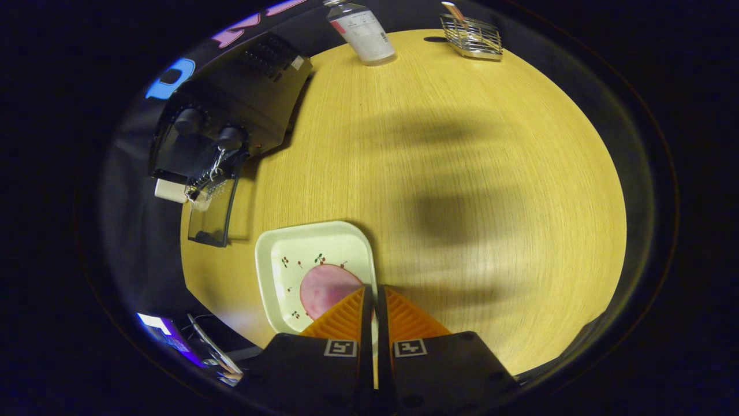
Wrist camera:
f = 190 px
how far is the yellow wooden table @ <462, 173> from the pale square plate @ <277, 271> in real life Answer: Around 22.9 cm.
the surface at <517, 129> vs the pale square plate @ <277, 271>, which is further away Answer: The pale square plate @ <277, 271>, it's more distant.
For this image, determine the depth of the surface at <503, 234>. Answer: 12.4 cm from the camera.
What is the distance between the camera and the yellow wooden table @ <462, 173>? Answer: Its depth is about 14.2 cm.
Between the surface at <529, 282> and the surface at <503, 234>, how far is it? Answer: It comes to 5.6 cm.
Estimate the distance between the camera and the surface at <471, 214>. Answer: 13.6 cm, roughly.
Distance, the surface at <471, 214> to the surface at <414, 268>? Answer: About 6.8 cm.
